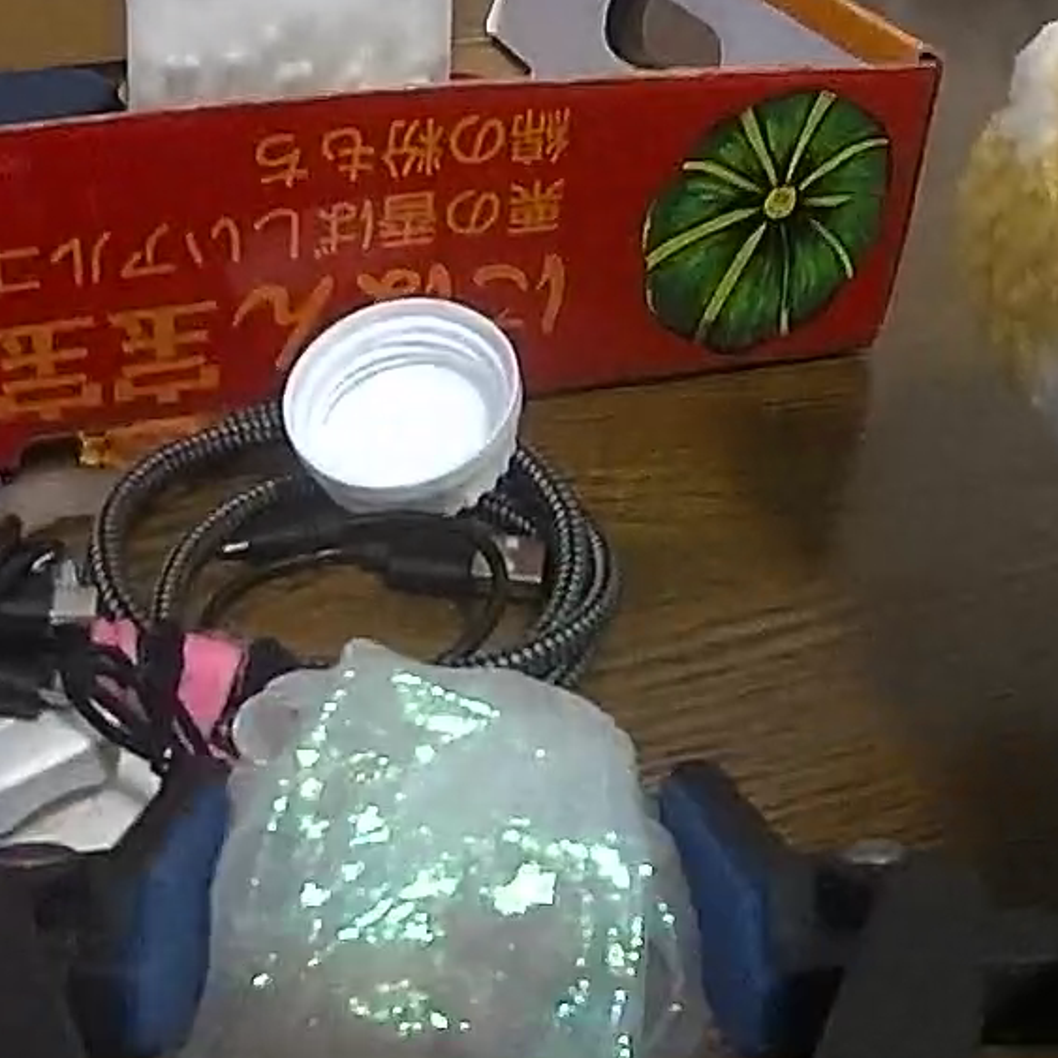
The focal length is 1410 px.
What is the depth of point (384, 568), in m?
0.242
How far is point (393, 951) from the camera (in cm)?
11.8
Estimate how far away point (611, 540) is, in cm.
25.8
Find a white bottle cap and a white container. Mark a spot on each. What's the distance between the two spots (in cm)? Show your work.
White bottle cap: pixel (406, 401), depth ≈ 24.5 cm
White container: pixel (239, 10), depth ≈ 25.5 cm
Difference in the image plane ≈ 8.1 cm
Depth difference = 25.5 − 24.5 = 1.0 cm
Straight-line distance = √(difference in the image plane² + depth difference²) = √(8.1² + 1.0²) = 8.2 cm
